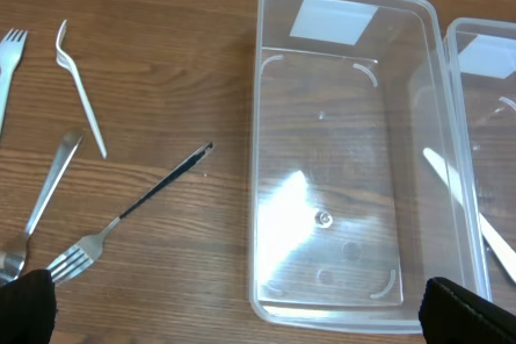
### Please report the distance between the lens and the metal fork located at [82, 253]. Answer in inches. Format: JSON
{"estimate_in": 13.8}

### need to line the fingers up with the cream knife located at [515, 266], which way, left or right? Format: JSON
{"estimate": "right"}

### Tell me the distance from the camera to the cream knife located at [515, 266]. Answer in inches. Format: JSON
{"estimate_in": 15.8}

